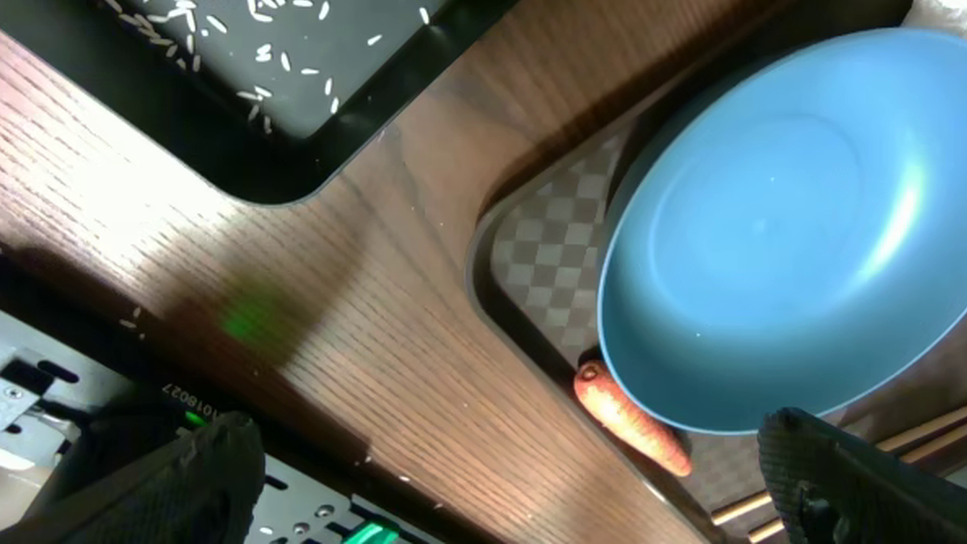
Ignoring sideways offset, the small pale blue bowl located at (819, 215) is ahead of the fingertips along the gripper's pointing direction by 0.18 m.
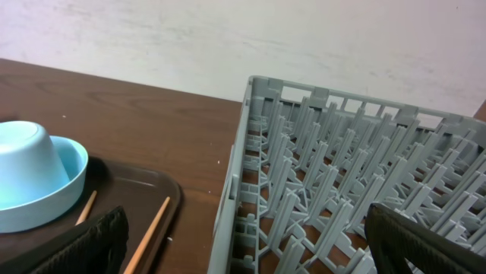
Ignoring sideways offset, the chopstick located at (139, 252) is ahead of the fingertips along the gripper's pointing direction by 0.10 m.
